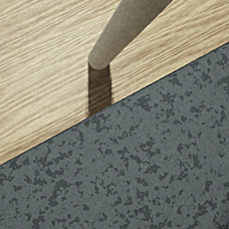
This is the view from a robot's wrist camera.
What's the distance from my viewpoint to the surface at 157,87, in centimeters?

approximately 15.9 centimeters

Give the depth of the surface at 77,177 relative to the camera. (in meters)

approximately 0.144 meters

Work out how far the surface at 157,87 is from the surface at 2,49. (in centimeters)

approximately 100.3 centimeters

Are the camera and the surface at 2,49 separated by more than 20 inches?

yes

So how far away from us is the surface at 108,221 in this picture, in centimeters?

approximately 14.7 centimeters

